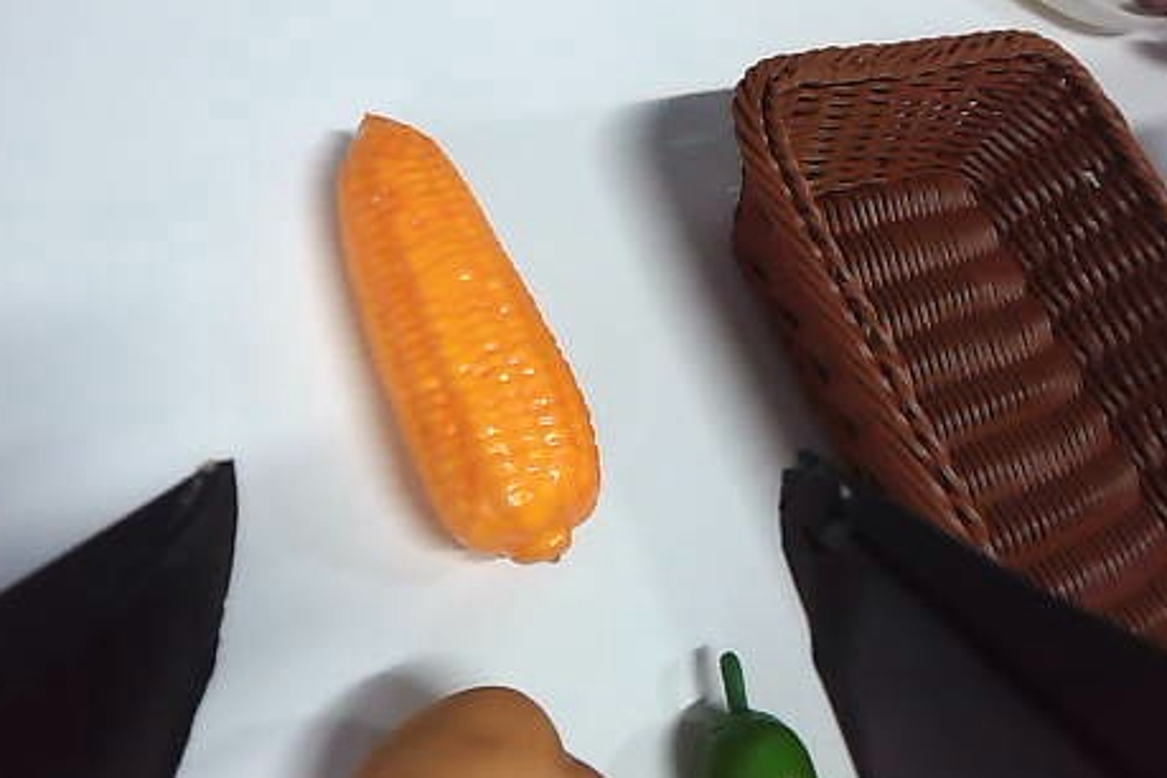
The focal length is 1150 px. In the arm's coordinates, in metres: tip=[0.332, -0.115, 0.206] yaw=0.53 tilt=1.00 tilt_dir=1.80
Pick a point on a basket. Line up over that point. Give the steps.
Basket: pixel (1015, 336)
Where the gripper would land: (194, 767)
Gap right in the picture ~ 0.279 m
Gap up in the picture ~ 0.164 m
Picture right, in the arm's axes = (cos(yaw), sin(yaw)) = (cos(0.53), sin(0.53)) = (0.863, 0.506)
Picture up, in the arm's axes = (-sin(yaw), cos(yaw)) = (-0.506, 0.863)
Move = gap right * picture right + gap up * picture up = 0.279 * (0.863, 0.506) + 0.164 * (-0.506, 0.863) = (0.158, 0.283) m
Goal = tip + move = (0.332, -0.115) + (0.158, 0.283) = (0.490, 0.168) m
Distance to move = sqrt(0.158**2 + 0.283**2) = 0.324 m
Lined up to begin with (within 0.02 m)? 0.324 >= 0.02, so no
